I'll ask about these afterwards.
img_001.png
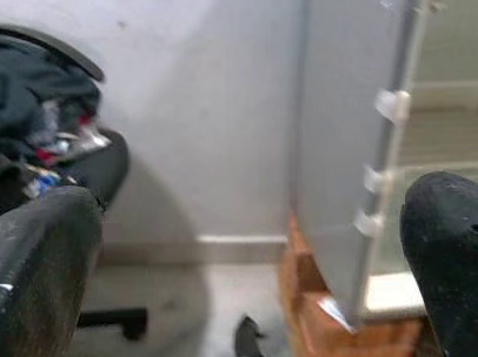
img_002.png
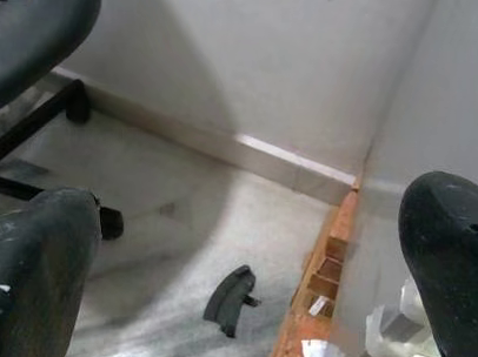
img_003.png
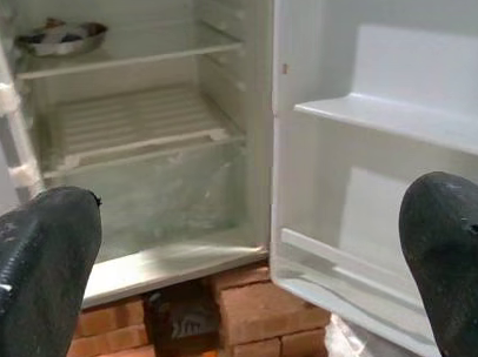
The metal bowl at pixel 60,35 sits seven hundred ninety-two millimetres from the camera.
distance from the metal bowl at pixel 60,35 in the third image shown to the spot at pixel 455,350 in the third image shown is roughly eight hundred thirty-two millimetres
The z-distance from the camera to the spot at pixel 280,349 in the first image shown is one thousand seventy-two millimetres.
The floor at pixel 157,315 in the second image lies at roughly eight hundred one millimetres from the camera.
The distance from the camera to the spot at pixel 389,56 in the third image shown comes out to six hundred fifteen millimetres.
